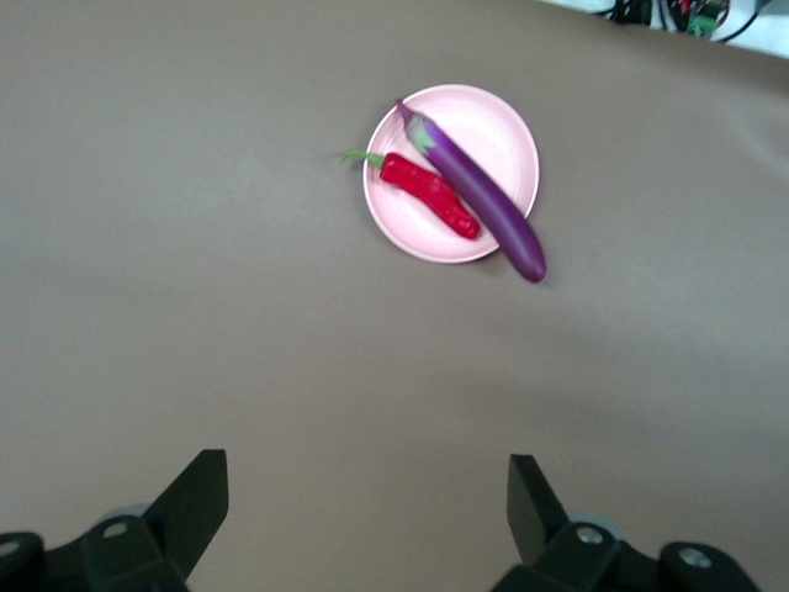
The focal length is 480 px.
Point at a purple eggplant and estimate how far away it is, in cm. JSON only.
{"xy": [481, 191], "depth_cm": 51.3}
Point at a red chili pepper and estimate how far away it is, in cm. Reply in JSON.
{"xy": [414, 179], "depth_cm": 53.4}
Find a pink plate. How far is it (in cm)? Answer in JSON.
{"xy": [475, 117], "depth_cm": 55.6}
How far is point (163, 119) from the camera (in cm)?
57.4
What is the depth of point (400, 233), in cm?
56.2
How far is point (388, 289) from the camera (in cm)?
58.4
